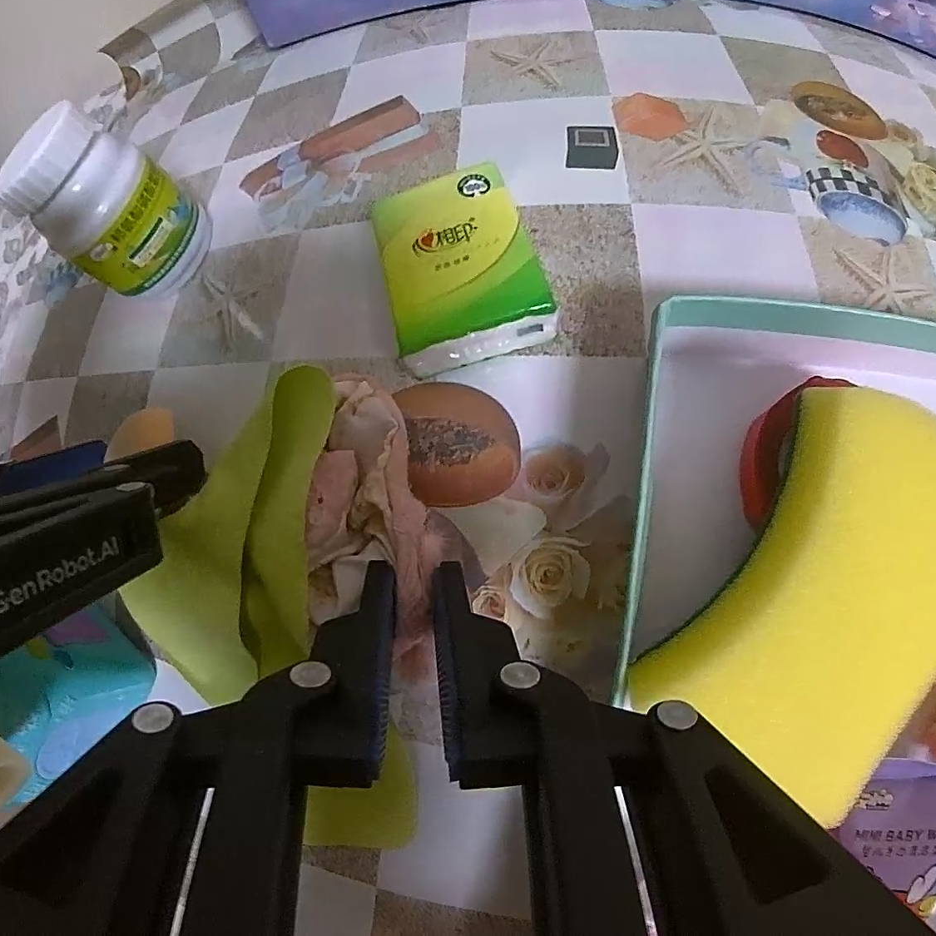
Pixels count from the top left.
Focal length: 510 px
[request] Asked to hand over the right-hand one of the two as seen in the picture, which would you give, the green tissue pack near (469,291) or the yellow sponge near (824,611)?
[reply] The yellow sponge.
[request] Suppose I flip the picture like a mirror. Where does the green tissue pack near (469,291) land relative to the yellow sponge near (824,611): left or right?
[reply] Right.
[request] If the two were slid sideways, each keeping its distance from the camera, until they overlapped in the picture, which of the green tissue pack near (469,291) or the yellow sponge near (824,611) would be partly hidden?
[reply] The green tissue pack.
